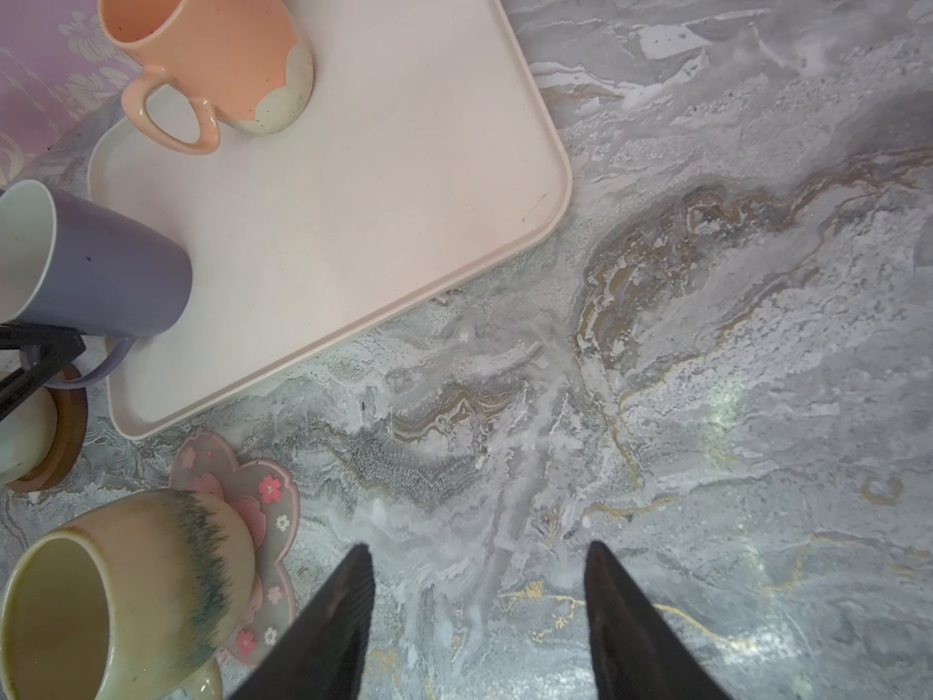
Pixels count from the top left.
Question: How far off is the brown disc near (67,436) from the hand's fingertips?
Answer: The separation between the fingertips and the brown disc near (67,436) measures 41.4 centimetres.

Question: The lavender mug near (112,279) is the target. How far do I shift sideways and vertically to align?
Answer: The horizontal and vertical correction to target the lavender mug near (112,279) is 23.7 centimetres left and 0.4 centimetres up.

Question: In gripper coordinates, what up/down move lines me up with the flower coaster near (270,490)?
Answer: The up/down move of the end effector in its own frame that lines it up with the flower coaster near (270,490) is 11.7 centimetres down.

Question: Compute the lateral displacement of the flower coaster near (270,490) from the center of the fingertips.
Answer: Seen from the wrist camera, the flower coaster near (270,490) is offset from the fingertips by 13.7 centimetres left.

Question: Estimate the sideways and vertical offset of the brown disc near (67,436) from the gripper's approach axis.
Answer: The sideways and vertical offset from the gripper's axis to the brown disc near (67,436) is 33.8 centimetres left and 12.7 centimetres down.

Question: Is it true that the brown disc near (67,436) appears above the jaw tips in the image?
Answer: Yes.

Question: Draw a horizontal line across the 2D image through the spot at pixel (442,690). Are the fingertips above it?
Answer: Yes.

